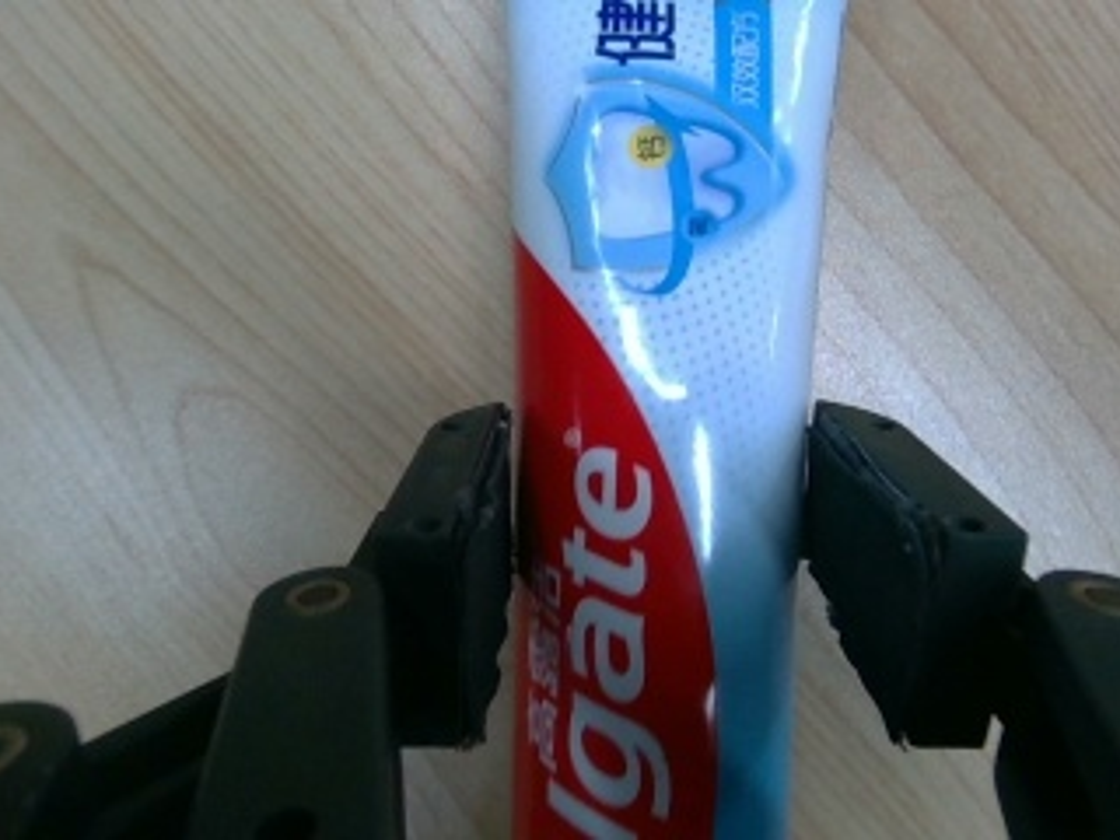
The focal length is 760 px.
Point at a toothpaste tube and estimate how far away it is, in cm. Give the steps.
Position in the image: (670, 92)
Edges: (519, 420), (803, 420)
Span in the image = 803 − 519 = 284 px
True span ≈ 3.2 cm
Distance from the camera = focal length × true span / span in the image = 760 × 3.2 / 284 = 8.6 cm
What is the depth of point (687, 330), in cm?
8.1
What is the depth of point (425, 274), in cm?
12.5
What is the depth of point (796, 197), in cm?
8.4
